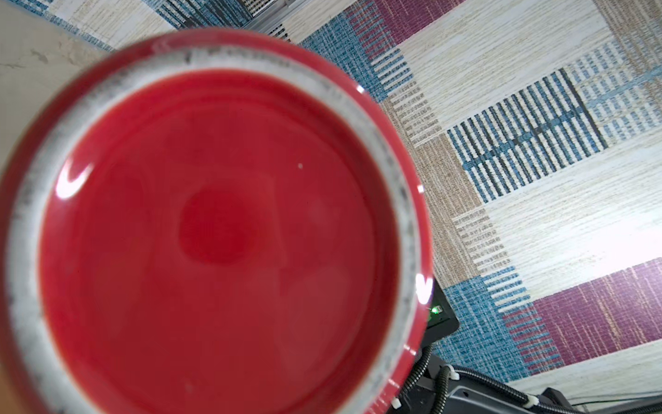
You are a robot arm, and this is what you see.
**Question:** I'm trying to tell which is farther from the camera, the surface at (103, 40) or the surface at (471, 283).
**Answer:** surface at (471, 283)

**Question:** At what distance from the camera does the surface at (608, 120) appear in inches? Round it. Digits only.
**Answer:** 27

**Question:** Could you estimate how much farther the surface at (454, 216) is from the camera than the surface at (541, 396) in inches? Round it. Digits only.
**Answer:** 10

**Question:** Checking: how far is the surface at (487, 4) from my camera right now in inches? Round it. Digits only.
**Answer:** 27

